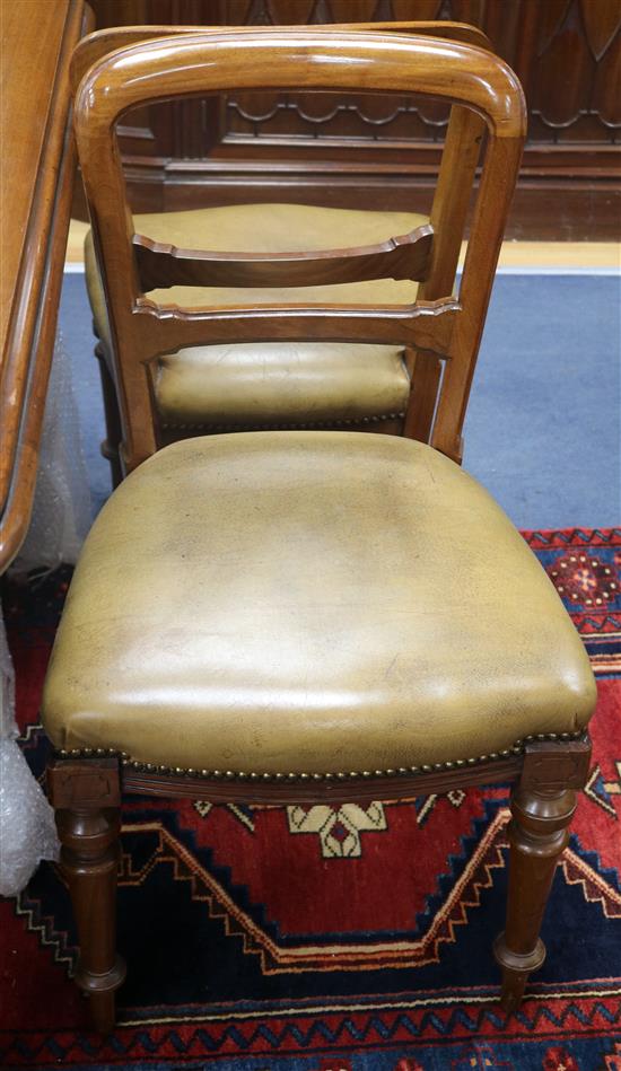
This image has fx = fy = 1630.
Wider than 0.7 metres? I mean the mahogany chair at (x=307, y=544).
1) Yes
2) No
2) No
How much length does the olive leather seat at (x=309, y=612) have?
1) 0.47 metres
2) 2.04 metres
3) 0.98 metres
1) 0.47 metres
Guess the length of the mahogany chair at (x=307, y=544).
1) 0.94 metres
2) 0.55 metres
3) 1.61 metres
4) 0.32 metres
1) 0.94 metres
Guess how far the olive leather seat at (x=309, y=612) is from the lens.
1) 3.12 metres
2) 1.52 metres
2) 1.52 metres
